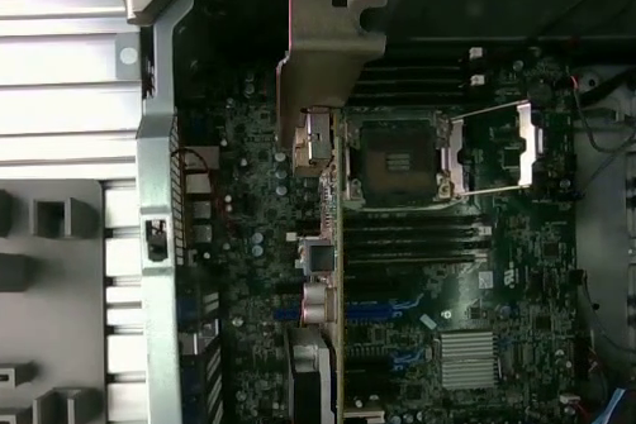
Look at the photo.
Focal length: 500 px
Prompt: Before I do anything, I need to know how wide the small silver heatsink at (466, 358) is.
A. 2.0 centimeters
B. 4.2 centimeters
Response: B.

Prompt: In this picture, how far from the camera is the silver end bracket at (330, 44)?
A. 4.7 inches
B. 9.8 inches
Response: A.

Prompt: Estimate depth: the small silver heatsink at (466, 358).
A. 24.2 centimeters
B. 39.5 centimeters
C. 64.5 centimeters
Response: B.

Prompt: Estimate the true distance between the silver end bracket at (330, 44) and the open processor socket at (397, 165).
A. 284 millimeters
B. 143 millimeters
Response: A.

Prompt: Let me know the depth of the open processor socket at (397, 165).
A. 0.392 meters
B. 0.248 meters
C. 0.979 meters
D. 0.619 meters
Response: A.

